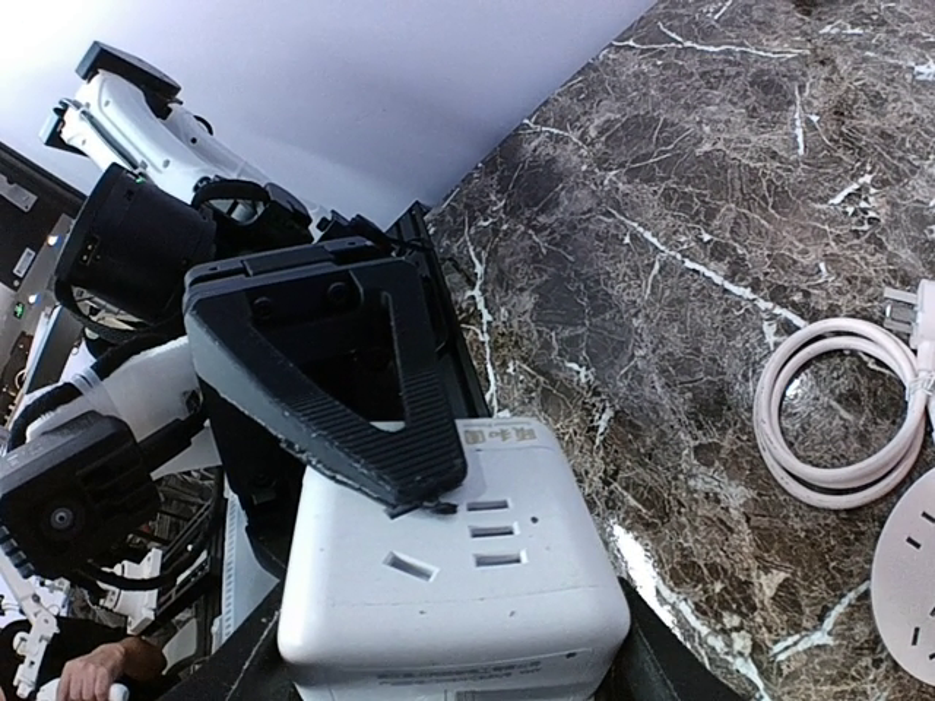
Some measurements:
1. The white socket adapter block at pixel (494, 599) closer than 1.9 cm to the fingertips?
nope
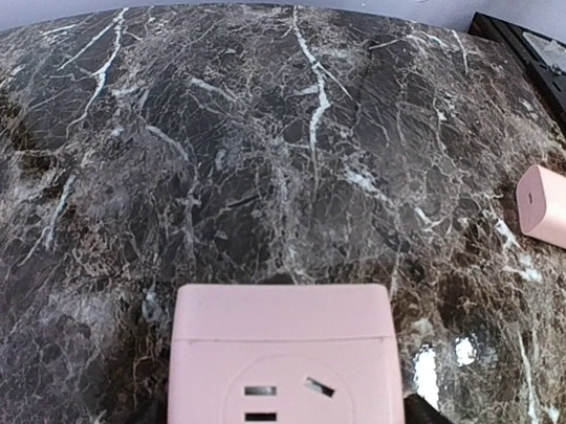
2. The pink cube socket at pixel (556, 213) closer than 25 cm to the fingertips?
yep
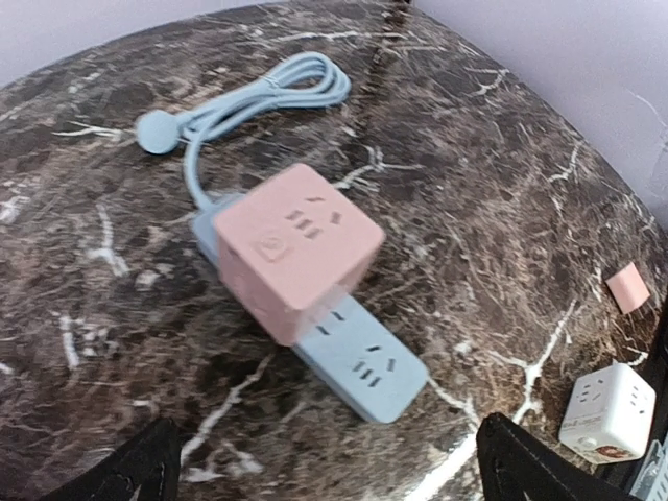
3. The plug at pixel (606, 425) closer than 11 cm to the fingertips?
nope
